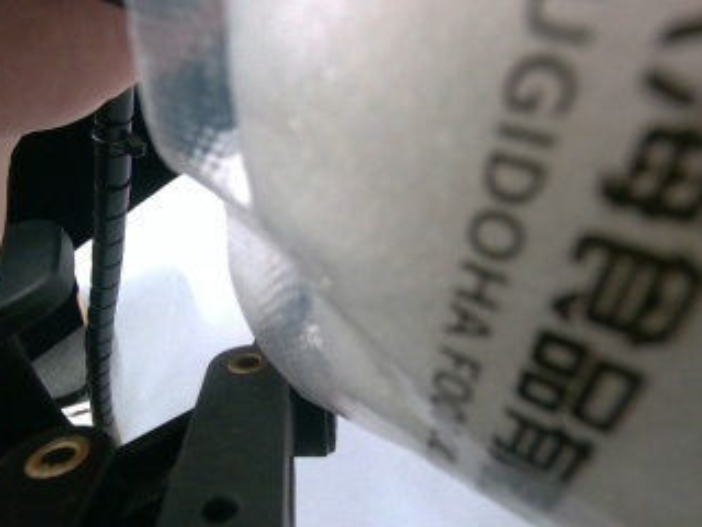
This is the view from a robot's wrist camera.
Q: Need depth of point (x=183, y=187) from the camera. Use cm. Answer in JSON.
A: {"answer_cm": 43.0}
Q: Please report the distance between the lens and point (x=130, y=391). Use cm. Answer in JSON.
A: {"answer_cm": 30.7}
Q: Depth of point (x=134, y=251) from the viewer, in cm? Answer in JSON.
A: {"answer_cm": 39.8}
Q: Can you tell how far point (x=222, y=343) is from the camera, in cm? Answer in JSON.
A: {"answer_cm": 29.9}
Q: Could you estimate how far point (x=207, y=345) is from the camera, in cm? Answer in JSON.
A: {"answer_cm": 30.4}
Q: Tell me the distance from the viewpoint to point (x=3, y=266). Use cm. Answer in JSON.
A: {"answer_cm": 27.5}
